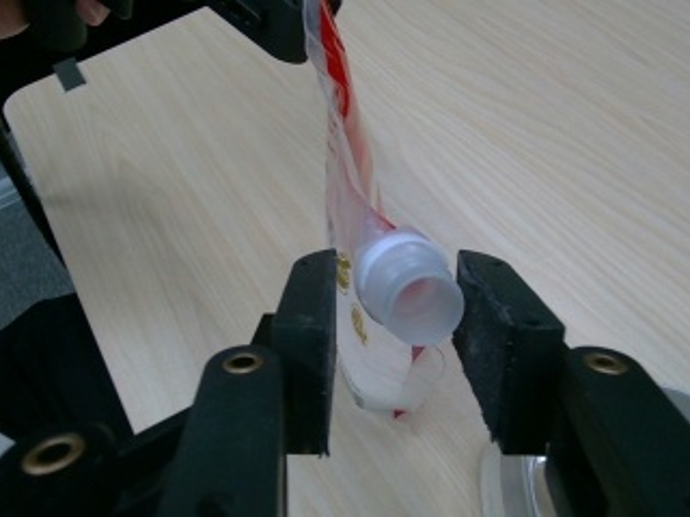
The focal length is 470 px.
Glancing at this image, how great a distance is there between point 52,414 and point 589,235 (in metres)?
0.413

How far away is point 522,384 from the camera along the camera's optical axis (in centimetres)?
7.4

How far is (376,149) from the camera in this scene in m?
0.373

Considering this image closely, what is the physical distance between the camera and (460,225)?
33.1cm

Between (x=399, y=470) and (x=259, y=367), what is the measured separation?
0.218 meters

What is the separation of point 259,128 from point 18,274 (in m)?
0.972

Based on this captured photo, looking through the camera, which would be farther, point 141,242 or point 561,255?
point 141,242

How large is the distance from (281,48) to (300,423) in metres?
0.139

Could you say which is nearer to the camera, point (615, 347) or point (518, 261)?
point (615, 347)

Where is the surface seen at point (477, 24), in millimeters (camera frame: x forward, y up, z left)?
(438, 221, -126)

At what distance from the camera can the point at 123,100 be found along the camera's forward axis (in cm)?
43.1

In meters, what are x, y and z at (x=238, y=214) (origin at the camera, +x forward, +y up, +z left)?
(0.353, 0.033, 0.079)

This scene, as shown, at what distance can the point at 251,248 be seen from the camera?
1.106 ft

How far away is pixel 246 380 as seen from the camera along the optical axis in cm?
6.5

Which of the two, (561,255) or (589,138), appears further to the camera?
(589,138)

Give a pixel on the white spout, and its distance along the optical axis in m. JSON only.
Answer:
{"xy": [408, 289], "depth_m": 0.081}

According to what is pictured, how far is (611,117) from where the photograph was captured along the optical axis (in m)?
0.366

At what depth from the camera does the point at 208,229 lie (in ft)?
1.146
